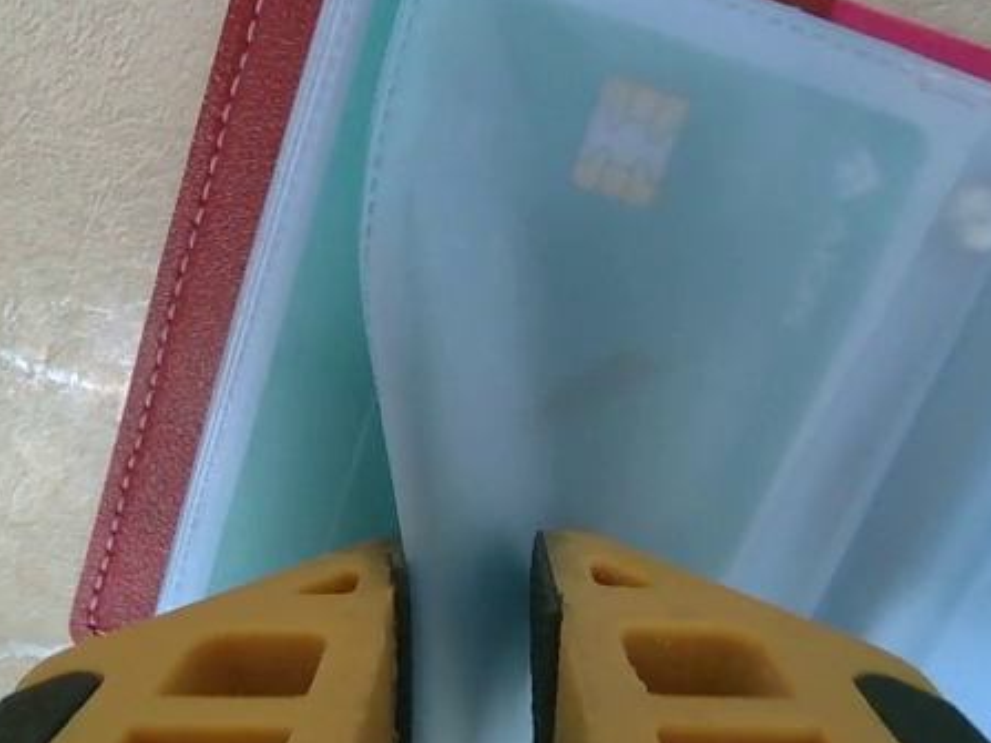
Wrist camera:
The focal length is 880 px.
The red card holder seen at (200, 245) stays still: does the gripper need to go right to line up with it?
No
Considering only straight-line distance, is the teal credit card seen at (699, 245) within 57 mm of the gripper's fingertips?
Yes
